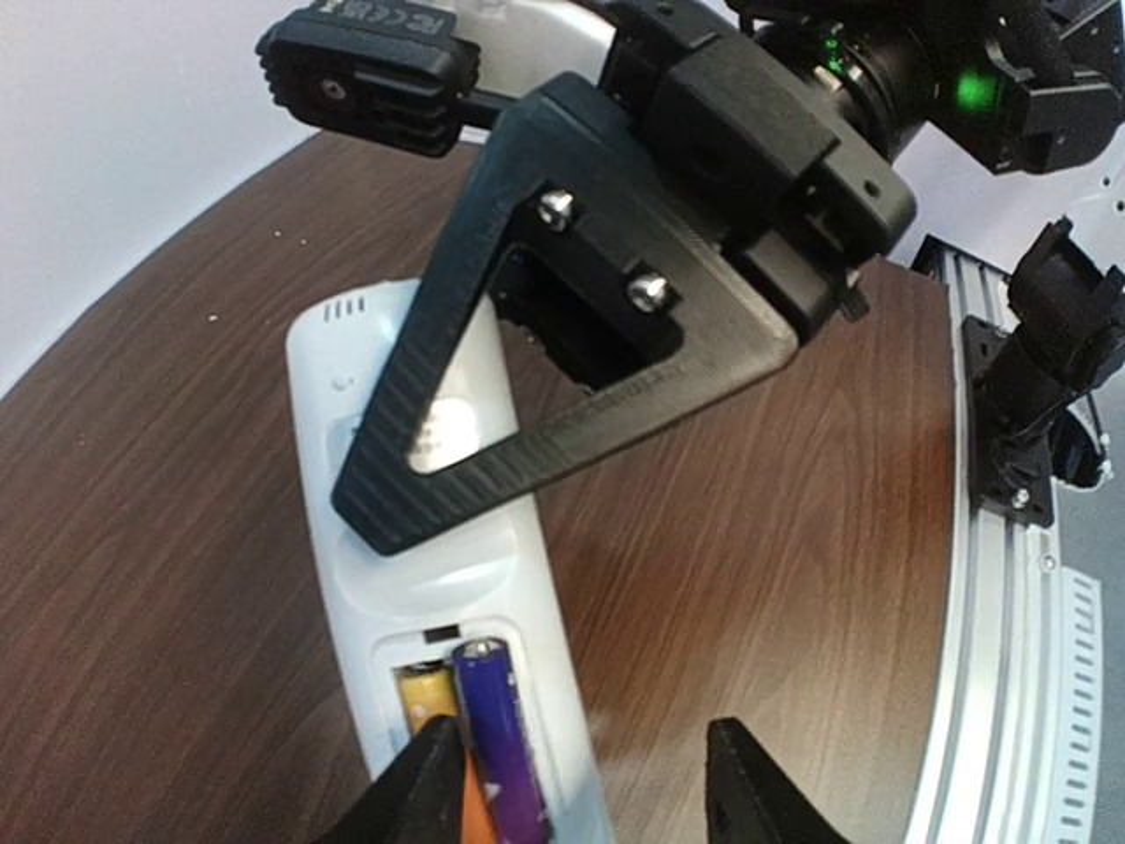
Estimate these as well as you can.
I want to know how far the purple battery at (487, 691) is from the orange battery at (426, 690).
1.2 centimetres
